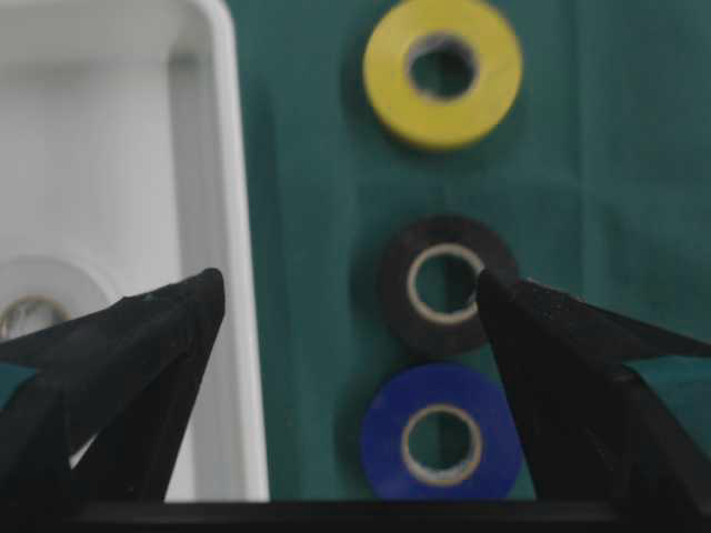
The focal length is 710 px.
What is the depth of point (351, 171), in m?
0.35
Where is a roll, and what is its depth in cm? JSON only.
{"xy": [430, 332], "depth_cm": 32.7}
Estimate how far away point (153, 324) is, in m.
0.12
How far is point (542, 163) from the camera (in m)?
0.35
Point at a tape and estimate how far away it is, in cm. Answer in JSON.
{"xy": [468, 28], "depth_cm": 33.6}
